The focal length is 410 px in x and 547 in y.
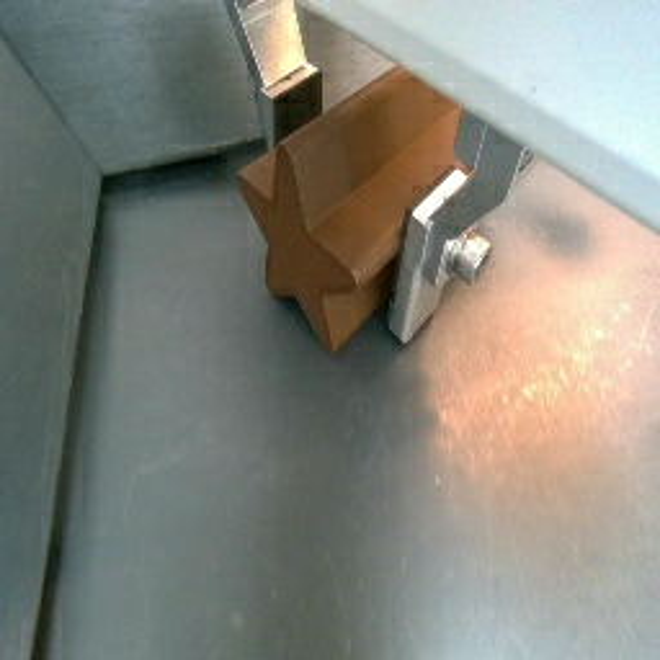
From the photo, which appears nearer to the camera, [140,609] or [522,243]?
[140,609]

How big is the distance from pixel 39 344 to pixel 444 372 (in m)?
0.12

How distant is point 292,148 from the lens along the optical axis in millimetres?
116

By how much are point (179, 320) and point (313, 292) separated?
4.9cm

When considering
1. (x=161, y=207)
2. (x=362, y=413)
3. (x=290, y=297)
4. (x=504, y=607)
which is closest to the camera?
(x=504, y=607)

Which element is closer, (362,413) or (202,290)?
(362,413)

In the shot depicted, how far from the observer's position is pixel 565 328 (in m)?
0.14

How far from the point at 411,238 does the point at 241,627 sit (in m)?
0.09

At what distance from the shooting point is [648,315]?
14.2 cm

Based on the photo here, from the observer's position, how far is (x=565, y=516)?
107 millimetres

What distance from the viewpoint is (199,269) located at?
156mm

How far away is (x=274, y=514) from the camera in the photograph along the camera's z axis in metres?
0.11

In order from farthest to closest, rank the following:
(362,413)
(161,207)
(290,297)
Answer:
1. (161,207)
2. (290,297)
3. (362,413)

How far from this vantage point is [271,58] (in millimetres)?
144

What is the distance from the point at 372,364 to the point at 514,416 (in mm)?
45

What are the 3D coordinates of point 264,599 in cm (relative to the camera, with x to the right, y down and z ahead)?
(-1.4, 4.9, 9.8)

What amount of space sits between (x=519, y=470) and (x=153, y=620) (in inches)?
3.96

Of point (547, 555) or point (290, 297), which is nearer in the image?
point (547, 555)

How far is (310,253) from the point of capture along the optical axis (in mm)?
126

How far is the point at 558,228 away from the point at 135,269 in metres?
0.17

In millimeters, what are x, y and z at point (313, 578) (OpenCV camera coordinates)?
(-2, 46, 100)

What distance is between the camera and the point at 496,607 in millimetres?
97

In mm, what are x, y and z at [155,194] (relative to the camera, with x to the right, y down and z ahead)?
(-75, -46, 180)
